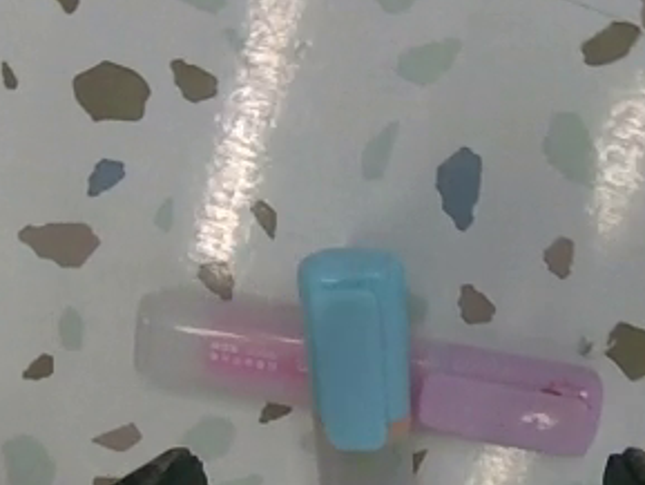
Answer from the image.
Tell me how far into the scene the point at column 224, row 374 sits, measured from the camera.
0.221 m
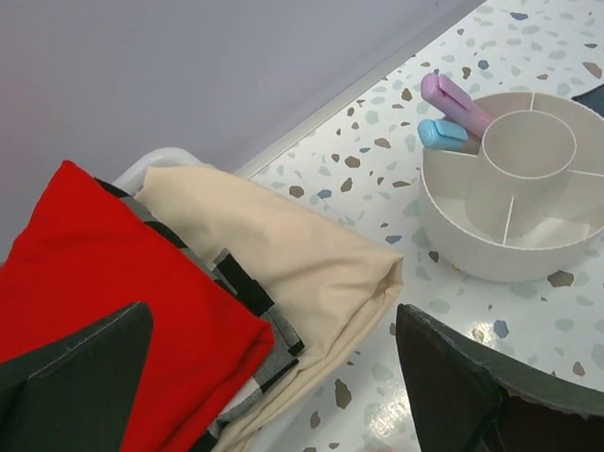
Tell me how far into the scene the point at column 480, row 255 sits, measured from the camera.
0.330 m
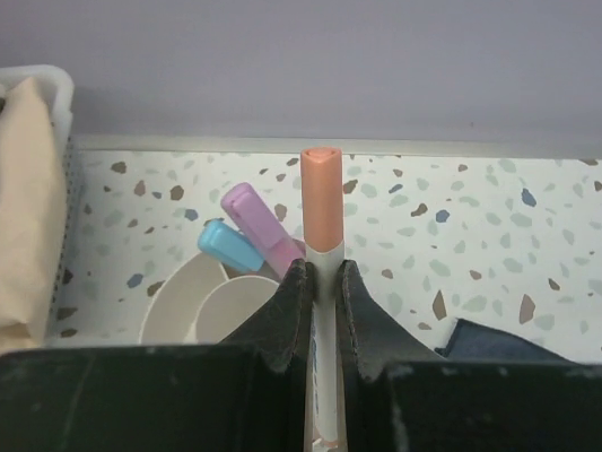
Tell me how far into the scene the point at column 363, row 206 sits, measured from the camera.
0.437 m
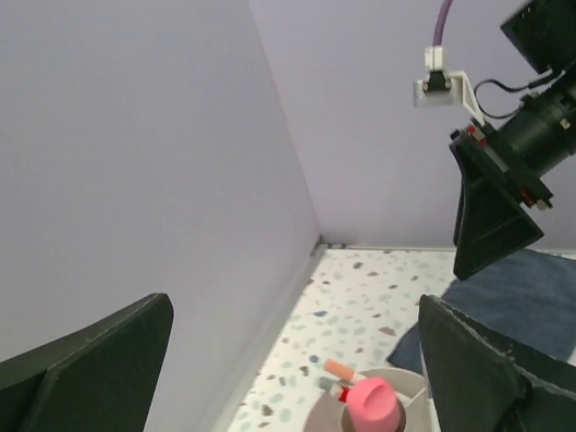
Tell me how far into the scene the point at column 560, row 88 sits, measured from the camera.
0.313 m
